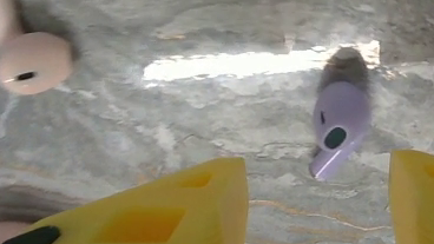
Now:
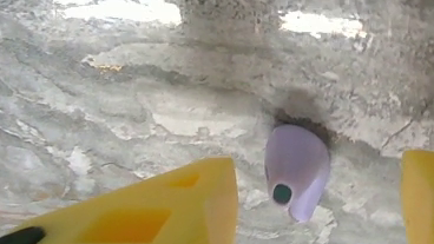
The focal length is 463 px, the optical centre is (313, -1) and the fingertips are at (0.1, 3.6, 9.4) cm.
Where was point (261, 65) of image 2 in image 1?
[302, 10]
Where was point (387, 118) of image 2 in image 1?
[430, 44]
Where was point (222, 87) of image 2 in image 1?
[273, 39]
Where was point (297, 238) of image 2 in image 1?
[375, 193]
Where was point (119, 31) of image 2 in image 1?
[176, 0]
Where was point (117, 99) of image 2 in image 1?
[186, 68]
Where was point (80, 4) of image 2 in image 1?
out of view
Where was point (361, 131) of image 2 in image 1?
[409, 62]
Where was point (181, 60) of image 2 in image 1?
[232, 18]
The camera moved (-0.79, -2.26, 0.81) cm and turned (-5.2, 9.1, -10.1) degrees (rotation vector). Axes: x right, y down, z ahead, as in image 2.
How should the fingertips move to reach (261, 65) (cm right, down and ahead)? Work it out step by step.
Match in image 1: (302, 10)
Lens distortion: small
Corrected for the turn = (302, 10) rotated by (5.2, -9.1, 10.1) degrees = (230, -41)
Parallax in y = -41 - 65 = -106 px
Pixels from centre = -41 - (-1) = -40 px
Depth = (focal length × move down - pixels from centre × move ahead) / parallax = (463 × (-2.26) - (-40) × 0.81) / (-106) = (-1046.38 - (-32.4)) / (-106) = -1013.98 / (-106) = 9.6 cm
Right of the camera = (x - centre x) × depth / focal length = (261 - 313) × 9.6 / 463 = -1.1 cm
Down from the camera = (y - centre y) × depth / focal length = (65 - (-1)) × 9.6 / 463 = 1.4 cm
From the fingertips = (right, down, depth) - fingertips = (-1.1, 1.4, 9.6) - (0.1, 3.6, 9.4) = (-1.2, -2.2, 0.2) cm
Would the fingertips close on that exact spot? no
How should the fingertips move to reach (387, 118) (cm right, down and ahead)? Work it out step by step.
Match in image 1: (430, 44)
Lens distortion: small
Corrected for the turn = (430, 44) rotated by (5.2, -9.1, 10.1) degrees = (348, 14)
Parallax in y = 14 - 118 = -104 px
Pixels from centre = 14 - (-1) = 15 px
Depth = (focal length × move down - pixels from centre × move ahead) / parallax = (463 × (-2.26) - 15 × 0.81) / (-104) = (-1046.38 - 12.15) / (-104) = -1058.53 / (-104) = 10.2 cm
Right of the camera = (x - centre x) × depth / focal length = (387 - 313) × 10.2 / 463 = 1.6 cm
Down from the camera = (y - centre y) × depth / focal length = (118 - (-1)) × 10.2 / 463 = 2.6 cm
From the fingertips = (right, down, depth) - fingertips = (1.6, 2.6, 10.2) - (0.1, 3.6, 9.4) = (1.5, -1.0, 0.8) cm
Would the fingertips close on that exact spot? maybe
